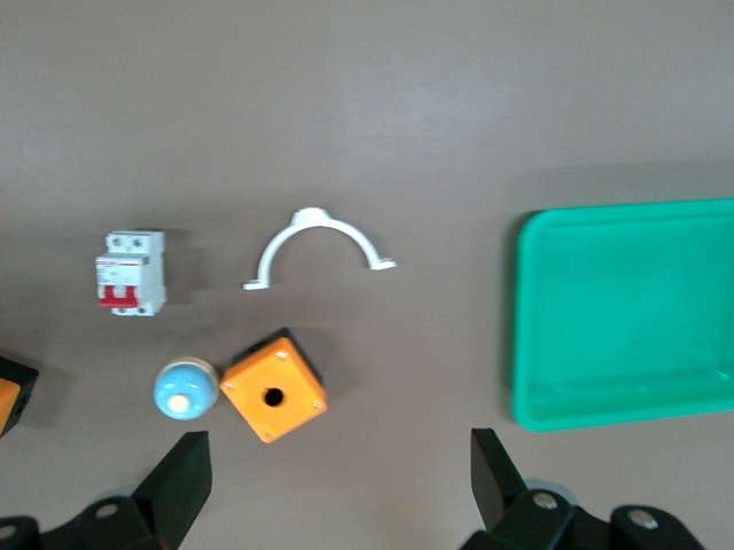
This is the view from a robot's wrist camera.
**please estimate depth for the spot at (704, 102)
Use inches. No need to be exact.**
19 inches

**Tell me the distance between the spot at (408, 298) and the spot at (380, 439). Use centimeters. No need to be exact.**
18 centimeters

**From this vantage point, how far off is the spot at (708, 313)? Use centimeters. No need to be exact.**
54 centimeters

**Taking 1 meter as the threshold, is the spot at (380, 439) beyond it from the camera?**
No

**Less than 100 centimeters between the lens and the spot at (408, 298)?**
Yes

